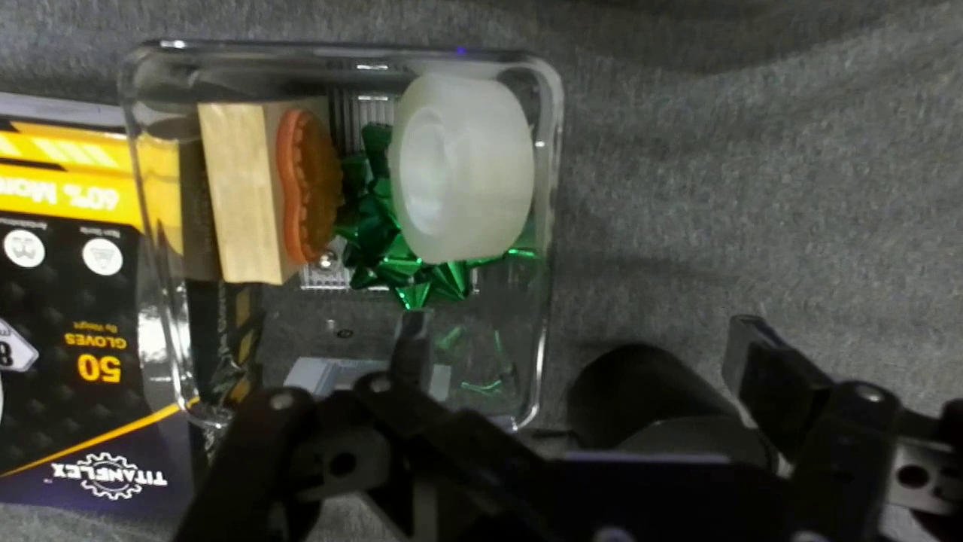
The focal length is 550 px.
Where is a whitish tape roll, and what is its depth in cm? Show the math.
Location: (460, 153)
Opposite edges: (452, 76), (472, 258)
Apparent size = √((472 - 452)² + (258 - 76)²) = 183 px
Physical size ≈ 4.9 cm
Distance = focal length · physical size / apparent size = 550 · 4.9 / 183 = 14.7 cm
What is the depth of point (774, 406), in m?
0.136
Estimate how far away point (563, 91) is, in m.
0.197
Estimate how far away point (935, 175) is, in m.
0.212
